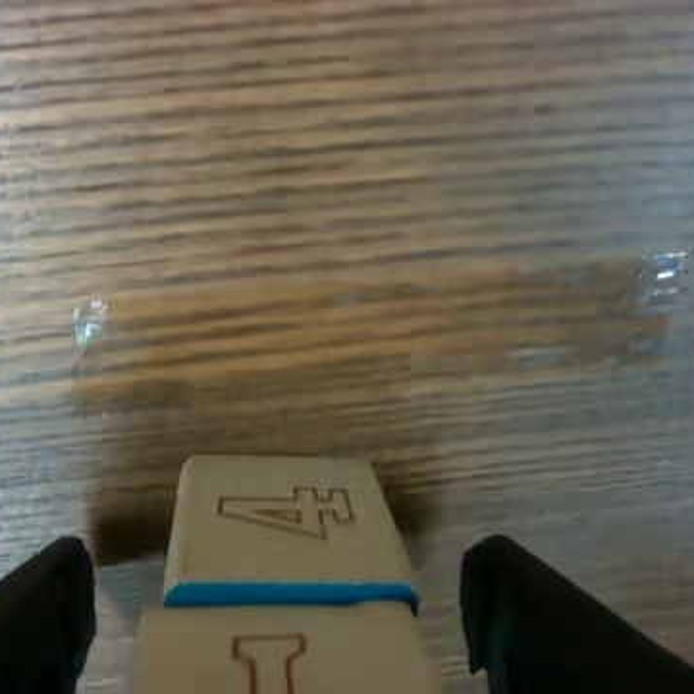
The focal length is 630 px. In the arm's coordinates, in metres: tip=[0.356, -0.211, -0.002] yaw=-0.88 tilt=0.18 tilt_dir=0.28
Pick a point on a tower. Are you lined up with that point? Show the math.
Tower: pixel (288, 506)
Spot straight below the gripper: (280, 533)
Gap right in the picture ≈ 0.000 m
Gap up in the picture ≈ 0.013 m
Picture right, in the arm's axes = (cos(yaw), sin(yaw)) = (cos(-0.88), sin(-0.88)) = (0.637, -0.771)
Picture up, in the arm's axes = (-sin(yaw), cos(yaw)) = (0.771, 0.637)
Move = gap right · picture right + gap up · picture up = 0.000 · (0.637, -0.771) + 0.013 · (0.771, 0.637) = (0.010, 0.008) m
Target = tip + move = (0.356, -0.211) + (0.010, 0.008) = (0.366, -0.203) m
Length of the move = √(0.010² + 0.008²) = 0.013 m
Lined up (within 0.02 m)? 0.013 < 0.02, so yes
